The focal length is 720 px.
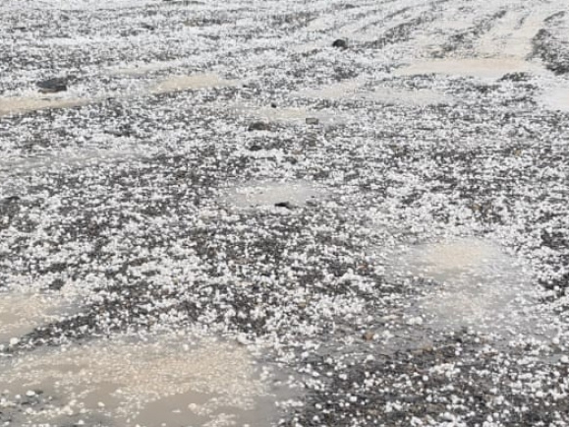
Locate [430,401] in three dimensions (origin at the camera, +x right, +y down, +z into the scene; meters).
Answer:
(1.97, 2.52, 9.52)

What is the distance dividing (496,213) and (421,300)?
13.9ft

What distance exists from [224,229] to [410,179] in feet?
17.0

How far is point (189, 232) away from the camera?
14.3 m

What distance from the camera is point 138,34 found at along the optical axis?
32439 millimetres

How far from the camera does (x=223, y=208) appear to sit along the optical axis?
50.9ft

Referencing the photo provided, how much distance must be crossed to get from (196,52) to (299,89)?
21.2 ft

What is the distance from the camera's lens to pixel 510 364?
1030cm

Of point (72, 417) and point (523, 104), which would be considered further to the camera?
point (523, 104)

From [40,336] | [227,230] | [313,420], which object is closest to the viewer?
[313,420]

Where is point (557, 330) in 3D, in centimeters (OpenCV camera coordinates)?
(429, 183, 1112)

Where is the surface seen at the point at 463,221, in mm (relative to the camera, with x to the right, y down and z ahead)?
(3738, 178, 14957)

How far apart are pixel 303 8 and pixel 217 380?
108 ft

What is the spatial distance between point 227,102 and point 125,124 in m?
3.86

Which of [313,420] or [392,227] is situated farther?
[392,227]

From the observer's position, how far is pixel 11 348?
10584 mm

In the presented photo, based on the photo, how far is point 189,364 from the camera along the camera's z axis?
10.4 metres

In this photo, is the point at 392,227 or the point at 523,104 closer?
the point at 392,227

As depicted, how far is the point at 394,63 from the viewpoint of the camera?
29120 millimetres

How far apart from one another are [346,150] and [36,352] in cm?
1086

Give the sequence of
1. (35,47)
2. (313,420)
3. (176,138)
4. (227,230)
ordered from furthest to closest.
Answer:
(35,47)
(176,138)
(227,230)
(313,420)

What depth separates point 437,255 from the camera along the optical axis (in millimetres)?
13608

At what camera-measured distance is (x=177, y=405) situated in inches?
374
